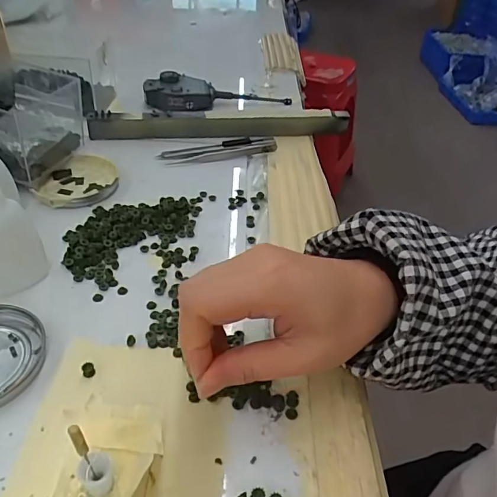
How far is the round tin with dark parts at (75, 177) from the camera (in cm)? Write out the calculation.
Opposite edges: (31, 189), (117, 188)
Physical span ≈ 8.2 cm
Span in the image = sqrt((117 - 31)^2 + (189 - 188)^2) = 86 px
Focal length ≈ 460 px
Distance = focal length * physical span / span in the image = 460 * 8.2 / 86 = 43.9 cm
